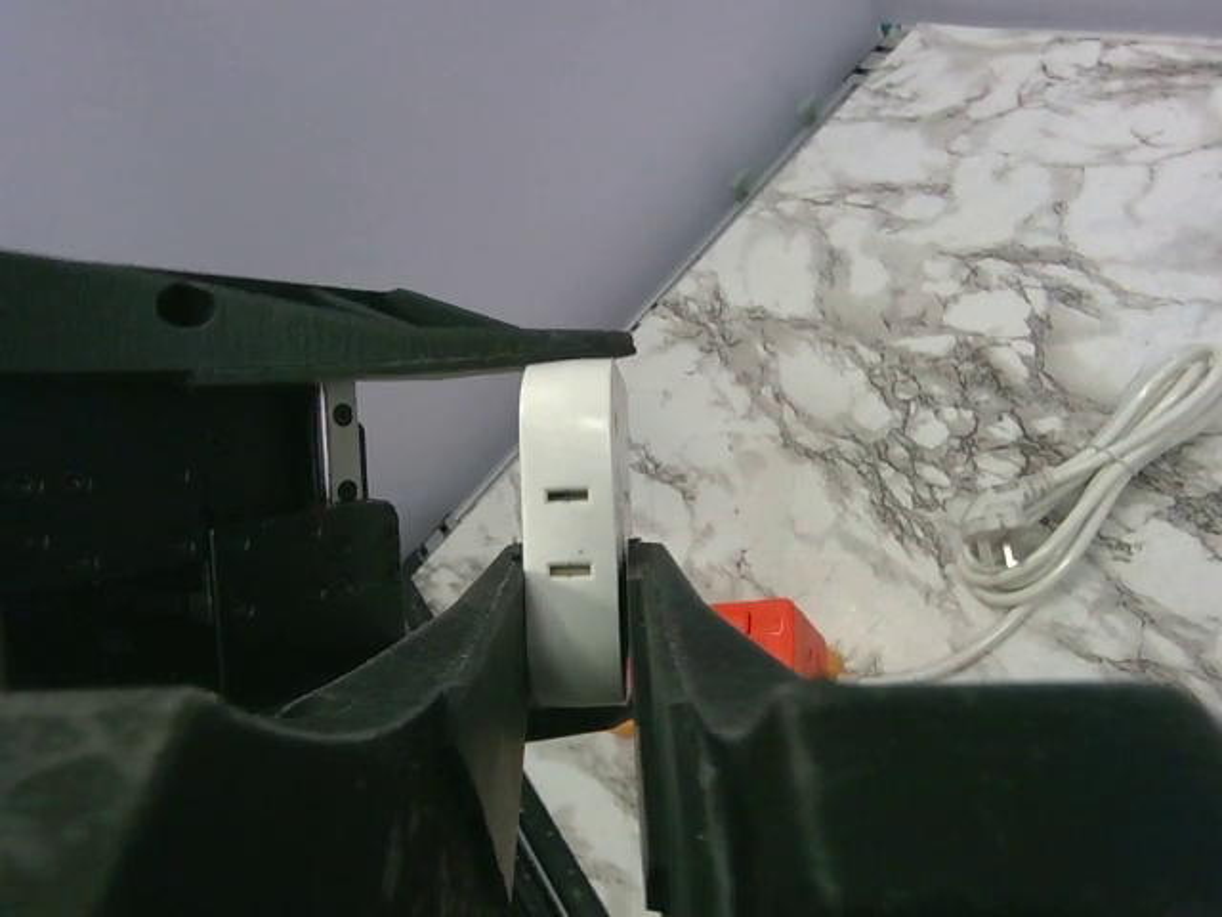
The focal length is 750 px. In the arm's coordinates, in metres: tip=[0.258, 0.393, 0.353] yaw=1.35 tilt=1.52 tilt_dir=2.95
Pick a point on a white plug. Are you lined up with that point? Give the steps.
White plug: pixel (575, 402)
Going straight down, the gripper lands at: (587, 561)
Gap right in the image ≈ 0.016 m
Gap up in the image ≈ 0.013 m
Image right, in the arm's axes = (cos(yaw), sin(yaw)) = (cos(1.35), sin(1.35)) = (0.219, 0.976)
Image up, in the arm's axes = (-sin(yaw), cos(yaw)) = (-0.976, 0.219)
Move = gap right × image right + gap up × image up = 0.016 × (0.219, 0.976) + 0.013 × (-0.976, 0.219) = (-0.009, 0.018) m
Goal = tip + move = (0.258, 0.393) + (-0.009, 0.018) = (0.249, 0.411) m
Distance to move = √((-0.009)² + 0.018²) = 0.02012 m
Lined up (within 0.02 m)? 0.02012 ≥ 0.02, so no
